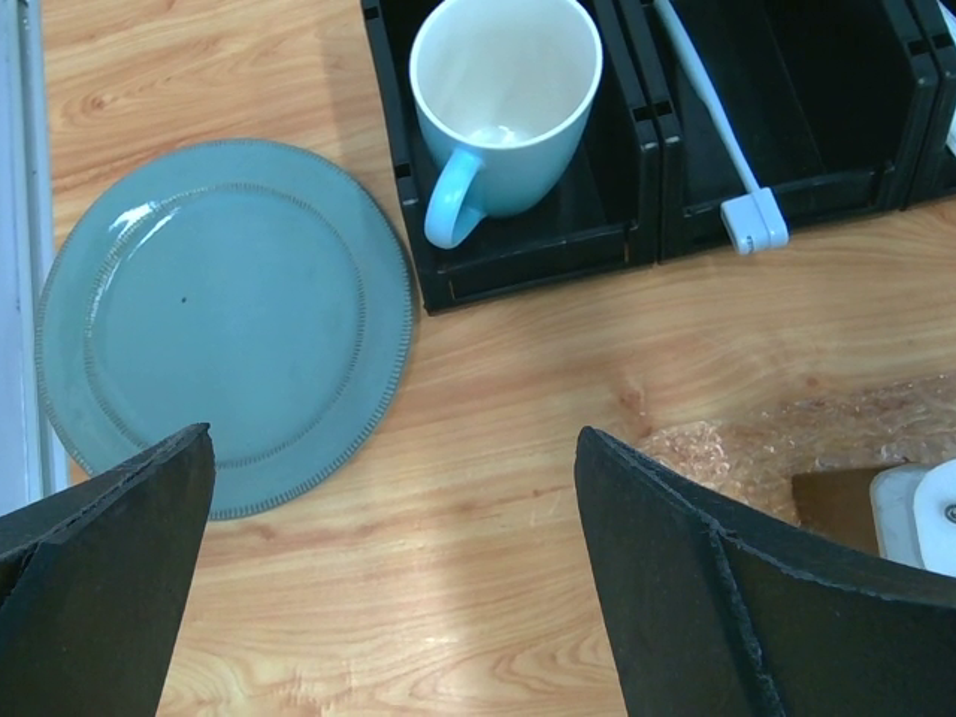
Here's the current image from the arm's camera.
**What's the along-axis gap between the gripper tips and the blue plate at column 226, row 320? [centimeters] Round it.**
18 centimeters

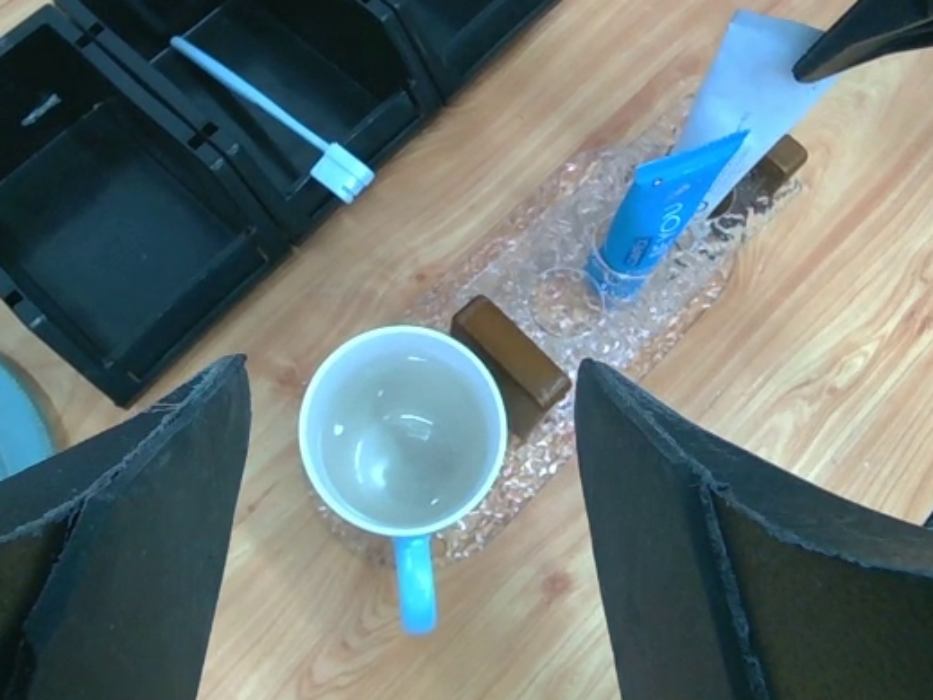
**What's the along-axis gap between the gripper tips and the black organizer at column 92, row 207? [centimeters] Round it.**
24 centimeters

